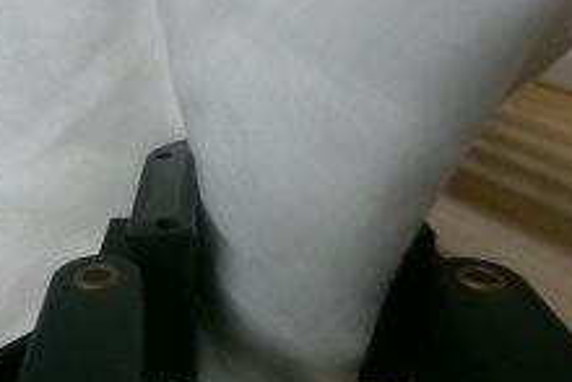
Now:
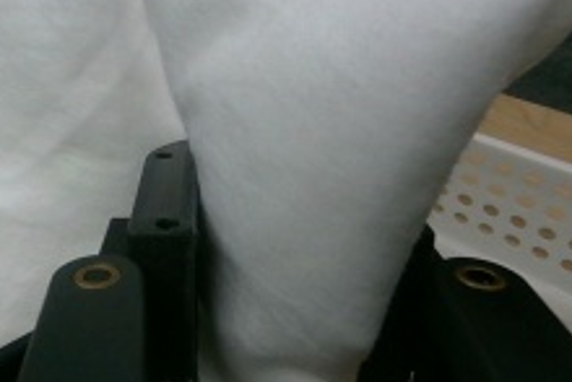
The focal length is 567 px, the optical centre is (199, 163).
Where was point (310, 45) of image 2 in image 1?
moved
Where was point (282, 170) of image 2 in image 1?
moved
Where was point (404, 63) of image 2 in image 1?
moved
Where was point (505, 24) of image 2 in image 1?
moved
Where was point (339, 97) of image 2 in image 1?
moved
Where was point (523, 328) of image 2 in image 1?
on the gripper
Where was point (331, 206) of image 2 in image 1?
moved
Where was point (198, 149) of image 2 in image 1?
moved
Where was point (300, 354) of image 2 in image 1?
moved
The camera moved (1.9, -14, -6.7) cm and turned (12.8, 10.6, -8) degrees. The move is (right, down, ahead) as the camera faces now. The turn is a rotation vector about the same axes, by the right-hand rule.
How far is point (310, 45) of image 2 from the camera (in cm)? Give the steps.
Match in image 1: it moved, so can't triangulate
Depth ≈ 6.8 cm
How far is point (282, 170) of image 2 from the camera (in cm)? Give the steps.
Match in image 1: it moved, so can't triangulate
Depth ≈ 7.2 cm
